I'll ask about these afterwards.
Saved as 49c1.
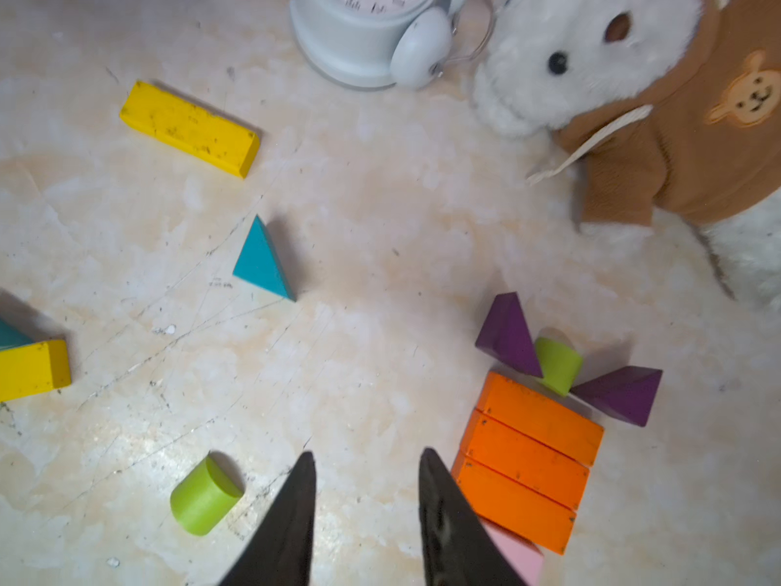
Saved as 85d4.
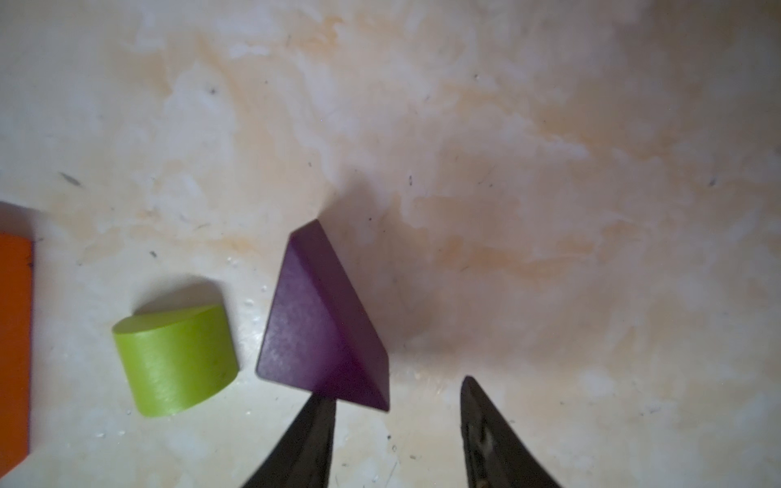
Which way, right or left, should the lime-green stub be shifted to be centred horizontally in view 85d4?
right
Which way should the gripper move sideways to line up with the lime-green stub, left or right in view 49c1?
right
